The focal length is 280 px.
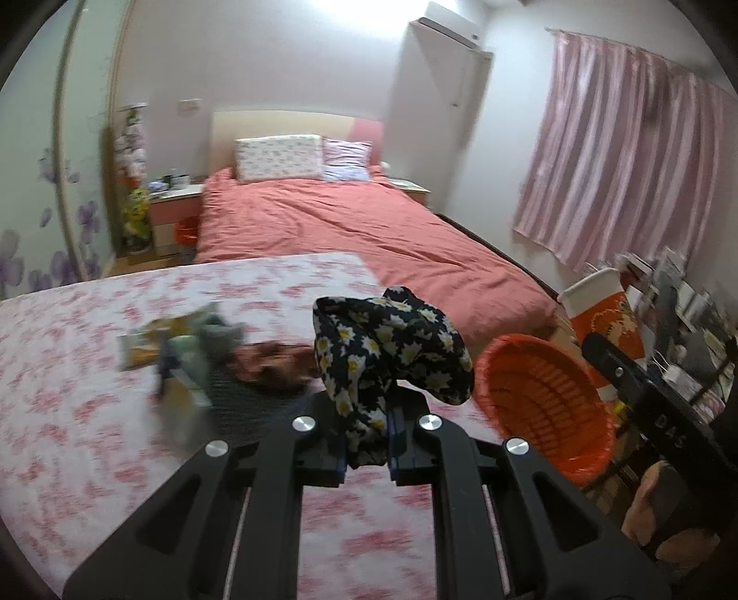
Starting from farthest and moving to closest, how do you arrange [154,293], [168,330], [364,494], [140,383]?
[154,293] > [168,330] > [140,383] > [364,494]

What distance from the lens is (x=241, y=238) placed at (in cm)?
108.0

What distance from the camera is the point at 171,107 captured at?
4.357ft

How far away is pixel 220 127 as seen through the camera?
5.206ft

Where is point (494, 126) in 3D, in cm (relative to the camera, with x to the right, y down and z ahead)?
(132.3, -182.7, 233.5)

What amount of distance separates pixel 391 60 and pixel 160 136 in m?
2.042

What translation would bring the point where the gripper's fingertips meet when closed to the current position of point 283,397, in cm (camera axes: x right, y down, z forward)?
(-7.5, 5.0, 10.4)

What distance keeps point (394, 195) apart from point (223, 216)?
3.986ft

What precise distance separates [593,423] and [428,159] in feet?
9.632

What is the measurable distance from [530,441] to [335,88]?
2.550 metres

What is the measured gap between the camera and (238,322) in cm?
34.4

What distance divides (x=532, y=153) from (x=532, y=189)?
0.335 m

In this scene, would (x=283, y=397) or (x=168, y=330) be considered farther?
(x=168, y=330)

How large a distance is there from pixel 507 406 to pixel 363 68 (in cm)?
259.6

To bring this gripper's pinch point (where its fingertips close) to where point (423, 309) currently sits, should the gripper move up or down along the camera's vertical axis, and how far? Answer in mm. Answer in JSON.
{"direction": "up", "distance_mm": 32}

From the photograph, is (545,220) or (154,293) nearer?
(154,293)

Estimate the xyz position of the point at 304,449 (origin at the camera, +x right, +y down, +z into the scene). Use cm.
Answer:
(-1.8, 4.2, 7.2)

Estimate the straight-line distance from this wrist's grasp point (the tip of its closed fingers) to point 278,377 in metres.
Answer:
0.134

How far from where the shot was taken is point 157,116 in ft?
4.279

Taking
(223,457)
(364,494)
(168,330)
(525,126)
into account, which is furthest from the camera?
(525,126)

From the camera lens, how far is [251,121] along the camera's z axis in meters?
1.673

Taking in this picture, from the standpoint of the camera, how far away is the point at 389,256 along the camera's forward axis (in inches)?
45.37

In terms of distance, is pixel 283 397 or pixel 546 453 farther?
pixel 546 453

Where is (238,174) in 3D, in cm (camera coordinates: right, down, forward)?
(-90.0, -88.6, 168.5)

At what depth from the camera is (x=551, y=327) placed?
1191 mm

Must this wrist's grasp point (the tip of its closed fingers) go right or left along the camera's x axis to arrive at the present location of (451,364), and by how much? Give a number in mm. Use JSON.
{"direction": "right", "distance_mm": 31}

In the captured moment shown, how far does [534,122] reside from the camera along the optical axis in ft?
6.374
